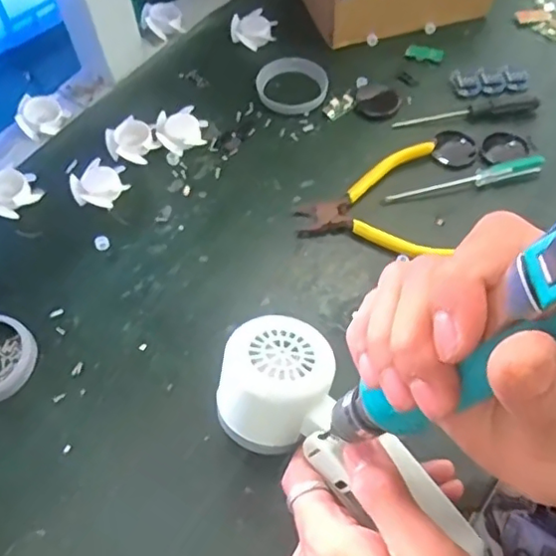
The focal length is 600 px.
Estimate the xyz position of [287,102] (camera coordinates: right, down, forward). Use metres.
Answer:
(0.009, -0.144, 0.505)

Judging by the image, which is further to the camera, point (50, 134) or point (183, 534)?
point (50, 134)

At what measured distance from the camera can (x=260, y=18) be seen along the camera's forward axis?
548mm

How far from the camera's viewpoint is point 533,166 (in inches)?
17.67

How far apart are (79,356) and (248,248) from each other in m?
0.13

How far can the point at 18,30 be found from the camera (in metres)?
0.55

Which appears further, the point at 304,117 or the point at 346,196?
the point at 304,117

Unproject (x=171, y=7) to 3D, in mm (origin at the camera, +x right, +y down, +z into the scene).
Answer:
(-93, -238, 548)

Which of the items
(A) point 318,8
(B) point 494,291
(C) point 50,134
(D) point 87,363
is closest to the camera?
(B) point 494,291

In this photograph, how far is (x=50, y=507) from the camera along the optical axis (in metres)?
0.35

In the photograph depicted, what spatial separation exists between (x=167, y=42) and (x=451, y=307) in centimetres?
44.4

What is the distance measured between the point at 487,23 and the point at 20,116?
0.42m

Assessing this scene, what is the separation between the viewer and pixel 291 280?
0.42m

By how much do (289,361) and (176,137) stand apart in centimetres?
24.3

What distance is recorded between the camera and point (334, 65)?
0.53m

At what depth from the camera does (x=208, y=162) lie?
47.4cm

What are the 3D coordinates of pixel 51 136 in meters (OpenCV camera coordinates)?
(-0.178, -0.111, 0.488)

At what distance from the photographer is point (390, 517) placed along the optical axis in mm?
262

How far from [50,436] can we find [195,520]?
0.10 metres

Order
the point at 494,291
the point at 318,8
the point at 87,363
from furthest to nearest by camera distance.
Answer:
the point at 318,8
the point at 87,363
the point at 494,291

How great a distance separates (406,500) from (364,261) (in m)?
0.19

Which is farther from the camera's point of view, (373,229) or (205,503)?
(373,229)

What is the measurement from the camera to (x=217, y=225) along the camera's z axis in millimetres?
442
